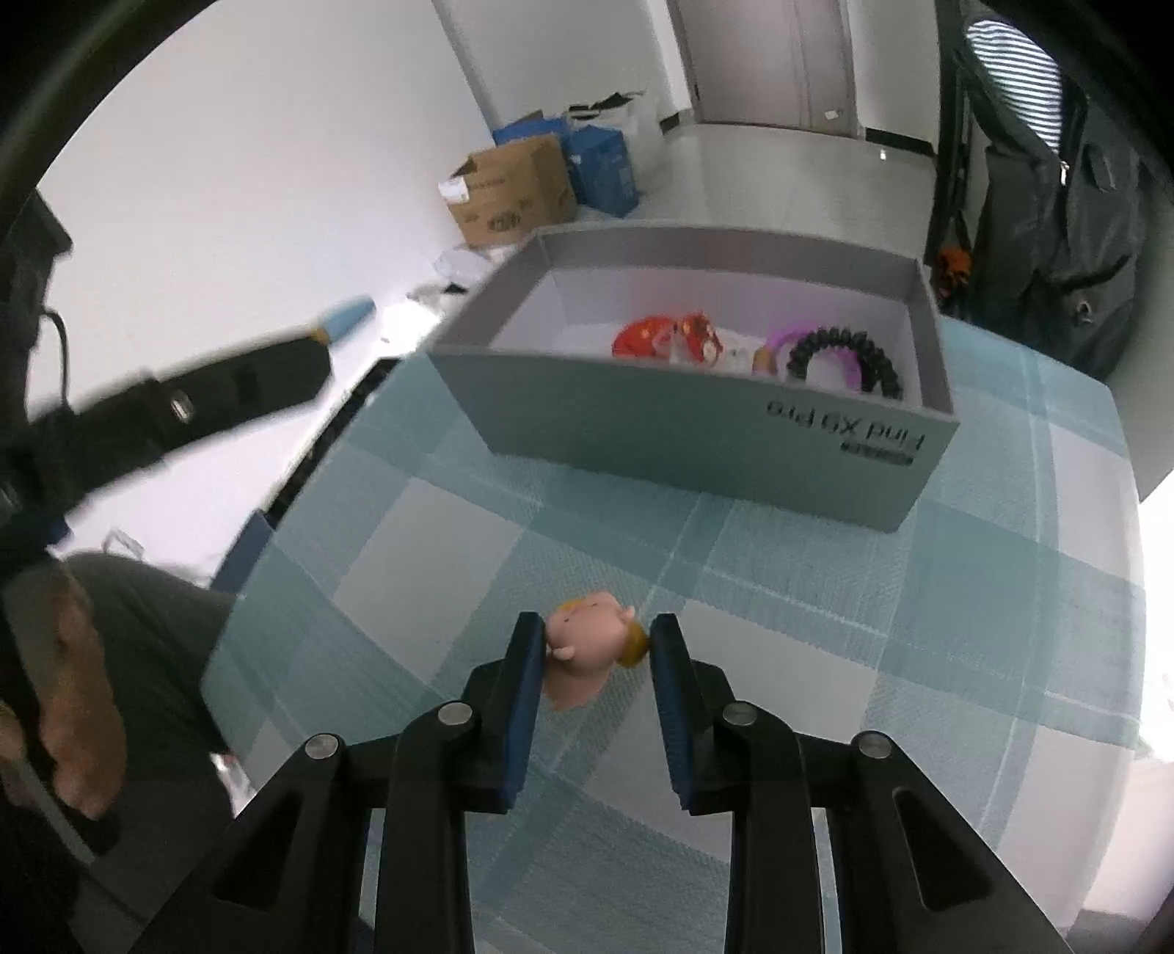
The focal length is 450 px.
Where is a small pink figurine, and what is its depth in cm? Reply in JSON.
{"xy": [584, 650], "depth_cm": 10.3}
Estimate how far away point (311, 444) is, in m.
0.874
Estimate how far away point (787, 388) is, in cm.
11.0
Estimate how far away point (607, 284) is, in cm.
21.2
